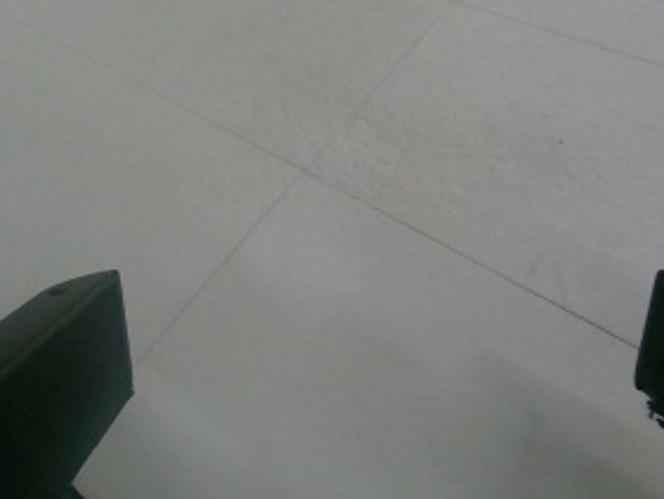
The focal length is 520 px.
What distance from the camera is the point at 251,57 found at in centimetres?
19.7

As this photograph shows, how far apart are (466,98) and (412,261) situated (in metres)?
0.063

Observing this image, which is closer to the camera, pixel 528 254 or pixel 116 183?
pixel 528 254

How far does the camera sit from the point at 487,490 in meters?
0.116

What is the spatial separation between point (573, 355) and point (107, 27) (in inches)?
8.65

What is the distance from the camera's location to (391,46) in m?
0.188

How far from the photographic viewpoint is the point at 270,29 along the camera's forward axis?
0.203 m

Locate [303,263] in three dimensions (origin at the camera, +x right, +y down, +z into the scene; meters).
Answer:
(-0.008, 0.004, 0.152)

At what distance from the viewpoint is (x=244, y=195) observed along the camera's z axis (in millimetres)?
167

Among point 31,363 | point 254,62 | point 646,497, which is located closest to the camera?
point 31,363

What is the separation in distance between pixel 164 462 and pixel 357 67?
0.142 metres

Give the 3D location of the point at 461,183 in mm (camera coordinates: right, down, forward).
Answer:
(39, -20, 156)

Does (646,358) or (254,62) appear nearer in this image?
(646,358)

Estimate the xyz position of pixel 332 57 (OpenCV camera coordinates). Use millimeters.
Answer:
(0, -70, 190)

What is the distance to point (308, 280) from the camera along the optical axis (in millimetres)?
149

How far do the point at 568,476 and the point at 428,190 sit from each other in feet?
0.277

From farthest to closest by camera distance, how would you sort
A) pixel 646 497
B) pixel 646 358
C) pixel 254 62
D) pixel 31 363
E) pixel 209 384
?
pixel 254 62
pixel 209 384
pixel 646 497
pixel 646 358
pixel 31 363

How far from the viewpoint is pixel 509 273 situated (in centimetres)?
14.0

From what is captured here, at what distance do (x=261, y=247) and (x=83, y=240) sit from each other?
61mm

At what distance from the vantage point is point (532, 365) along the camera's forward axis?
5.03 inches

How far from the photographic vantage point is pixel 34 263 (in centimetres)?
16.8

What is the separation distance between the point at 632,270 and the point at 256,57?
0.483 feet

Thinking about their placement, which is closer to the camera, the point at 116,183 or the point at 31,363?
the point at 31,363
